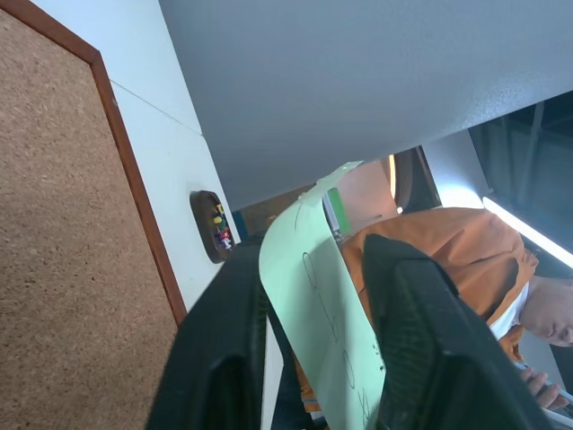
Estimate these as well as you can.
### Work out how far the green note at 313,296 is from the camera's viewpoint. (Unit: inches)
The camera is 3.6 inches from the green note at 313,296.

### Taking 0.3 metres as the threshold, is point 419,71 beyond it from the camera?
yes

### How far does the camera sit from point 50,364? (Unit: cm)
About 13.7 centimetres.

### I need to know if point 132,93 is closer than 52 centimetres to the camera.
yes

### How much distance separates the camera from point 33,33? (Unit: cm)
It's about 19.9 centimetres away.

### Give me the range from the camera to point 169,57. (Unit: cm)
Its depth is about 54.5 centimetres.

